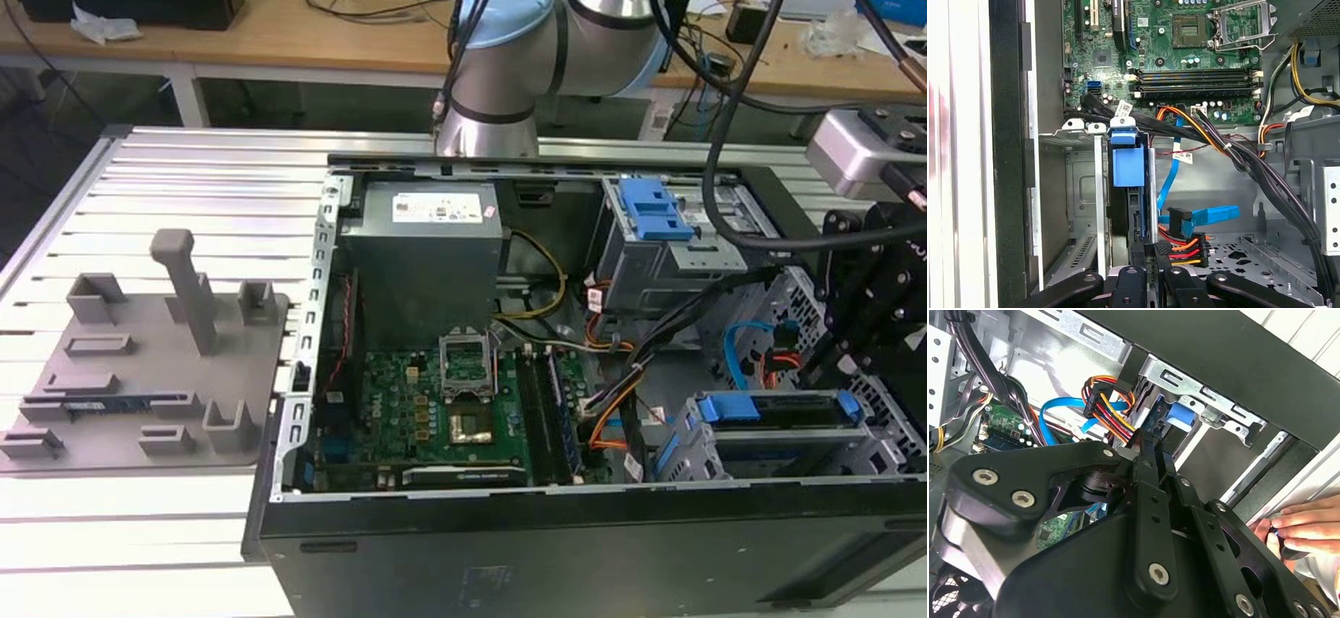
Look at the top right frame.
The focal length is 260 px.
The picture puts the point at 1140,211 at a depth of 18.1 centimetres.
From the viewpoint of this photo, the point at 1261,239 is 32.0 centimetres away.
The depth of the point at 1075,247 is 27.5 centimetres.
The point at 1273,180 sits 23.1 centimetres from the camera.
